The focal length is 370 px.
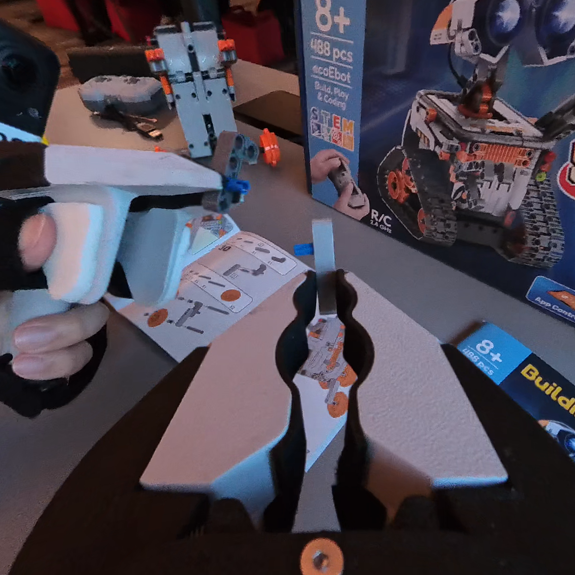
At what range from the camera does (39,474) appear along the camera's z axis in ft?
0.704

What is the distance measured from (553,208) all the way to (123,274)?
0.806 feet

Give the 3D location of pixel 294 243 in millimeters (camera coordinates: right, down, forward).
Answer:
(8, -38, 335)

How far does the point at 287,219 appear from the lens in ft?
1.185

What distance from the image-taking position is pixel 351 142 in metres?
0.301

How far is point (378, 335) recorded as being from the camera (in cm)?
9.5

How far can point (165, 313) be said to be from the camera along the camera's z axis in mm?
281

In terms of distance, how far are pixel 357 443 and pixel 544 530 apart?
0.105 feet

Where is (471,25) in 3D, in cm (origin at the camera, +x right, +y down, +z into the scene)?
(9.9, -13.9, 19.5)

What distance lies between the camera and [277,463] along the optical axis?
7.0cm

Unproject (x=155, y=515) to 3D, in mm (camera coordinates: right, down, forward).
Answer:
(-21, 37, 61)

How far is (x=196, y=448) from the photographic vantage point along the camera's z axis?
71 millimetres

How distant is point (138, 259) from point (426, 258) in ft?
0.732

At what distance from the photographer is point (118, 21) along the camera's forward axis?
335.3cm

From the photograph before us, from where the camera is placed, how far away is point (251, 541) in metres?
0.052
